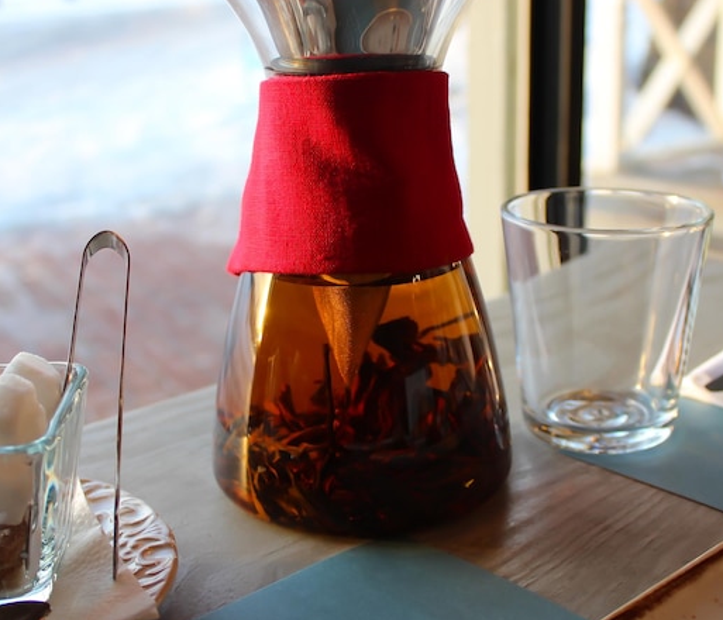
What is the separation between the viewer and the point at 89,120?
8.29ft

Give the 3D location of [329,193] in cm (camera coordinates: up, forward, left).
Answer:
(5, 42, 1)

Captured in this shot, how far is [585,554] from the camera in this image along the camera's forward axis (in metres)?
0.44

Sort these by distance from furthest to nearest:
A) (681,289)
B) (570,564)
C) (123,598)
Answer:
(681,289), (570,564), (123,598)

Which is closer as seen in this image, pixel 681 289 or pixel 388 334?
pixel 388 334

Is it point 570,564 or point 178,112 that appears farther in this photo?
point 178,112

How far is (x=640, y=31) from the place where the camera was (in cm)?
200

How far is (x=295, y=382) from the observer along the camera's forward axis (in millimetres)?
437

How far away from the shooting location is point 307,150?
0.42 m

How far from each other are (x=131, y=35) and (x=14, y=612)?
220 cm

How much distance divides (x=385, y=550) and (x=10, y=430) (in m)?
0.17

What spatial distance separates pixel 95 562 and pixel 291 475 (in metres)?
0.09

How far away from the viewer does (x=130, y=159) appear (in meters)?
2.59

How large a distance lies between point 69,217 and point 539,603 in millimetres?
2255

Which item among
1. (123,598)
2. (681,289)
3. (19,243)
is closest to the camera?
(123,598)

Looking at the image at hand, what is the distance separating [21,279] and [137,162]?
454 mm

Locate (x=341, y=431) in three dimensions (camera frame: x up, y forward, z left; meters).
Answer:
(-0.05, 0.43, 0.01)

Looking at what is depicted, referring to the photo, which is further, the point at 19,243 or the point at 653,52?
the point at 19,243

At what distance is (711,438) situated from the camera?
0.54 meters

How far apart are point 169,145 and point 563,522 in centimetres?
231

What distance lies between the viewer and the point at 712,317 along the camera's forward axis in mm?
708

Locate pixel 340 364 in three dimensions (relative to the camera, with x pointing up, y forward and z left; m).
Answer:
(-0.02, 0.43, 0.01)

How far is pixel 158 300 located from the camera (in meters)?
2.27
